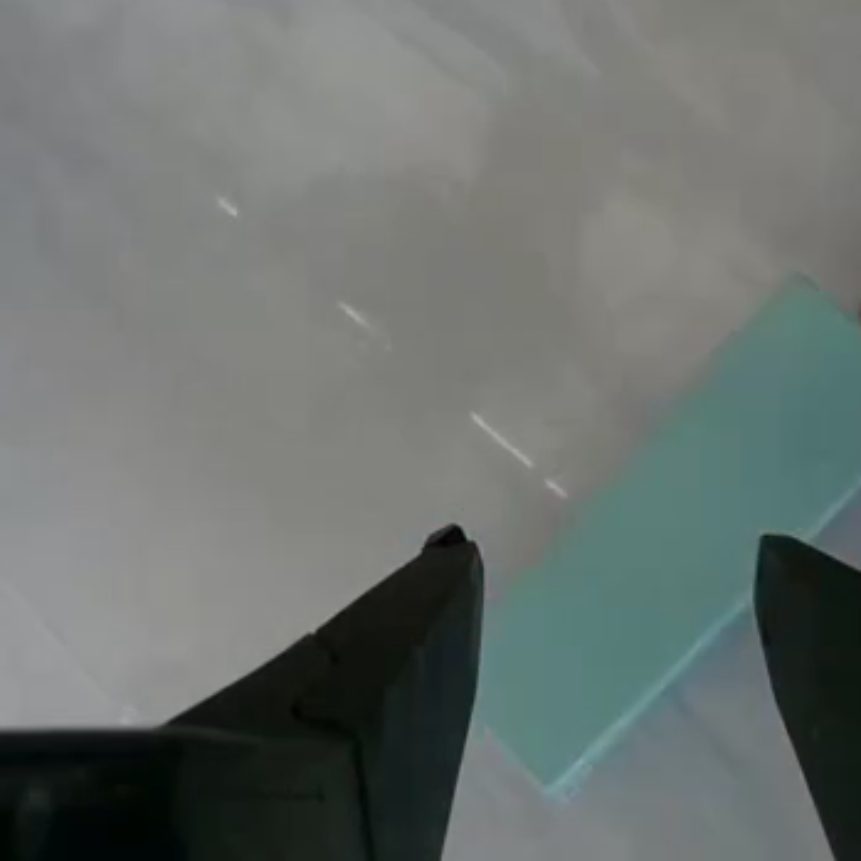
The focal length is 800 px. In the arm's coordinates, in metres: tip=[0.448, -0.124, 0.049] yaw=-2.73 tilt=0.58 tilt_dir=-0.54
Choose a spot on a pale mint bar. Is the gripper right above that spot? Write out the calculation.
Pale mint bar: pixel (741, 497)
Where the gripper would land: (657, 559)
Gap right in the picture ≈ 0.013 m
Gap up in the picture ≈ 0.010 m
Picture right, in the arm's axes = (cos(yaw), sin(yaw)) = (cos(-2.73), sin(-2.73)) = (-0.916, -0.400)
Picture up, in the arm's axes = (-sin(yaw), cos(yaw)) = (0.400, -0.916)
Move = gap right · picture right + gap up · picture up = 0.013 · (-0.916, -0.400) + 0.010 · (0.400, -0.916) = (-0.008, -0.014) m
Goal = tip + move = (0.448, -0.124) + (-0.008, -0.014) = (0.440, -0.138) m
Distance to move = √((-0.008)² + (-0.014)²) = 0.016 m
Lined up (within 0.02 m)? 0.016 < 0.02, so yes
